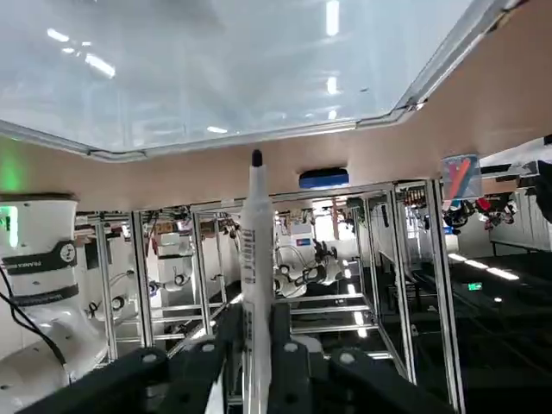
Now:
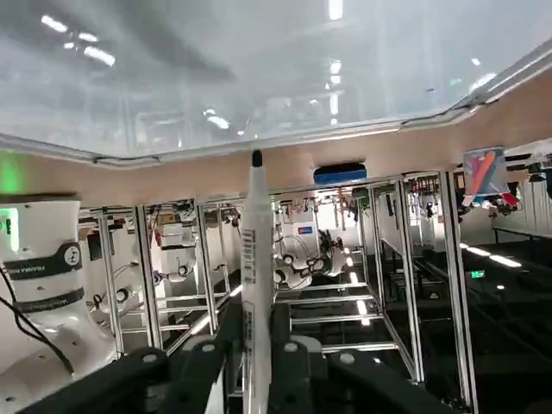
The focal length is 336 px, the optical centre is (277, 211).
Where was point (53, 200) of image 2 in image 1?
[52, 200]
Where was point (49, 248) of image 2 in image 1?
[46, 245]
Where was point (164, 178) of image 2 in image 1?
[155, 178]
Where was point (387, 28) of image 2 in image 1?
[303, 36]
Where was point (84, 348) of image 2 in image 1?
[77, 343]
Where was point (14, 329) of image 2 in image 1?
[10, 322]
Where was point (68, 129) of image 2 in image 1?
[64, 120]
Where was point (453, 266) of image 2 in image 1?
[440, 272]
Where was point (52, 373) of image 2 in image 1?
[45, 366]
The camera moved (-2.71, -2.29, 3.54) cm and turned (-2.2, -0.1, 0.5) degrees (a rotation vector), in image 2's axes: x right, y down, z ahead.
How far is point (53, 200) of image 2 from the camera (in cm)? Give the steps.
In image 1: (52, 200)
Lens distortion: small
Without the rotation = (52, 200) rotated by (2.2, 0.1, -0.5) degrees = (52, 189)
Disparity in y = 189 - 200 = -11 px
Pixels from centre = 189 - 211 = -22 px
Depth = (focal length · move down - pixels from centre · move ahead) / disparity = (336 · (-2.29) - (-22) · 3.54) / (-11) = (-769.44 - (-77.88)) / (-11) = -691.56 / (-11) = 62.9 cm
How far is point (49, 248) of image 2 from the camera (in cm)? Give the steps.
In image 1: (46, 245)
Lens distortion: small
Without the rotation = (46, 245) rotated by (2.2, 0.1, -0.5) degrees = (48, 234)
Disparity in y = 234 - 248 = -14 px
Pixels from centre = 234 - 211 = 23 px
Depth = (focal length · move down - pixels from centre · move ahead) / disparity = (336 · (-2.29) - 23 · 3.54) / (-14) = (-769.44 - 81.42) / (-14) = -850.86 / (-14) = 60.8 cm
